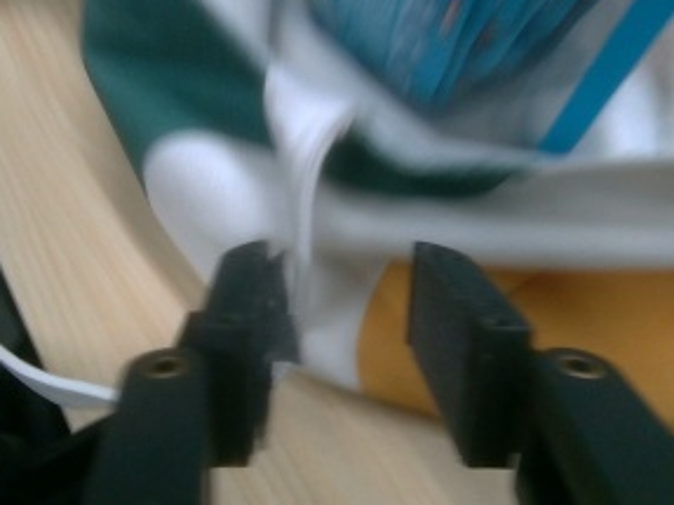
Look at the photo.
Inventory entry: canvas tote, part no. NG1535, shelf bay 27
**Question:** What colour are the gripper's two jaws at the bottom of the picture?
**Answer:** The gripper's jaws are black.

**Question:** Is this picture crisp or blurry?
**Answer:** Quite blurry

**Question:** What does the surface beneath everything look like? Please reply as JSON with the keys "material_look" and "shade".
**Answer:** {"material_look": "wood grain", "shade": "light"}

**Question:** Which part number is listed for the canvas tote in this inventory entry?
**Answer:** The part number listed is NG1535.

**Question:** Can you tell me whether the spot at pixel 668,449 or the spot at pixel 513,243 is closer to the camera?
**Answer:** The spot at pixel 668,449.

